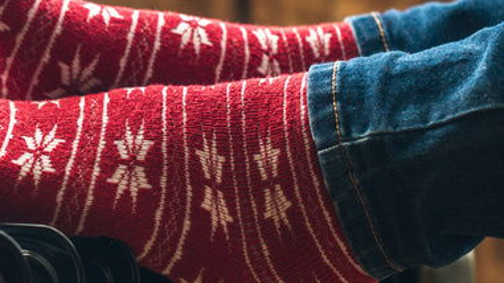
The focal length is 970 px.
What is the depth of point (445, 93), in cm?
44.7
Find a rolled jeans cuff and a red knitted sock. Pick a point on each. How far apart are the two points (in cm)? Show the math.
Rolled jeans cuff: pixel (344, 175), depth ≈ 45.9 cm
Red knitted sock: pixel (148, 187), depth ≈ 48.7 cm
Offset in the image plane ≈ 9.4 cm
Depth offset = 48.7 - 45.9 = 2.8 cm
Straight-line distance = √(offset in the image plane² + depth offset²) = √(9.4² + 2.8²) = 9.8 cm
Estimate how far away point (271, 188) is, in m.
0.479
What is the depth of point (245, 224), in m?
0.492
